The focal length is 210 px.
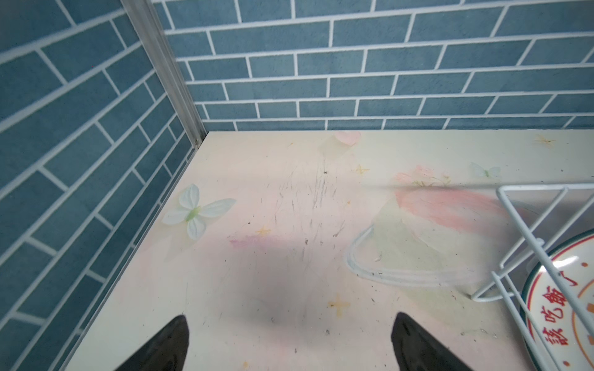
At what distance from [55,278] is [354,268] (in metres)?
0.381

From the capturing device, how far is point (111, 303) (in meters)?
0.269

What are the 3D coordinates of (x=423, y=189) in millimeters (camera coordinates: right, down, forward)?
(214, -20, 330)

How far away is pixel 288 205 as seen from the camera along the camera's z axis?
33.4 cm

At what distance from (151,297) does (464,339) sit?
358 mm

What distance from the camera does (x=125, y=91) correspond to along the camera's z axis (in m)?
0.351

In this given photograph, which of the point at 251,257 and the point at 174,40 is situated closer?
the point at 251,257

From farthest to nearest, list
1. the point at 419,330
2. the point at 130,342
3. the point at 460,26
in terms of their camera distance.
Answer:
1. the point at 460,26
2. the point at 130,342
3. the point at 419,330

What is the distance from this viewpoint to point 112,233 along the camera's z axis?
0.333 metres

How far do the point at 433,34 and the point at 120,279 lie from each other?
0.588 m

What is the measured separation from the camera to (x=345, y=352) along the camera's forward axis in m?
0.209

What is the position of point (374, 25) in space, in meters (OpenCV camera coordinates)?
(0.138, -0.269, 0.338)

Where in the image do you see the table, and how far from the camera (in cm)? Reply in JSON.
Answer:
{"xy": [289, 224], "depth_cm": 31.2}

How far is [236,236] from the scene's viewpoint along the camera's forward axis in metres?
0.309

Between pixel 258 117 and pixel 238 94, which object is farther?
pixel 258 117

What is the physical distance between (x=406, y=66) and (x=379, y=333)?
406mm

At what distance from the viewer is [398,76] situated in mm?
386

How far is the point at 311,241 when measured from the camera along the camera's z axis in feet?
0.954
